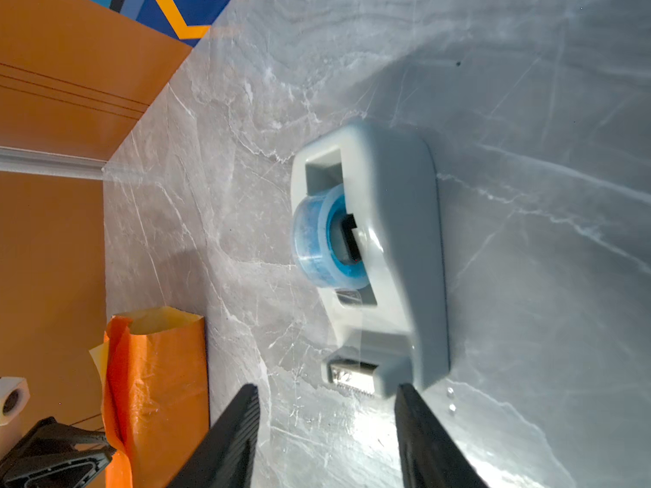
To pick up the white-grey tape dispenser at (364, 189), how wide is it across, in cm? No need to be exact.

7cm

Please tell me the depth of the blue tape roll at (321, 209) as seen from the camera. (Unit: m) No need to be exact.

0.12m

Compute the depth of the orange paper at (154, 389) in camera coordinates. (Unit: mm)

281mm

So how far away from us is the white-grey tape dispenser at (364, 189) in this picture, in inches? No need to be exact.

5in

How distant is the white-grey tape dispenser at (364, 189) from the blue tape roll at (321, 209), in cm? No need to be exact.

2cm

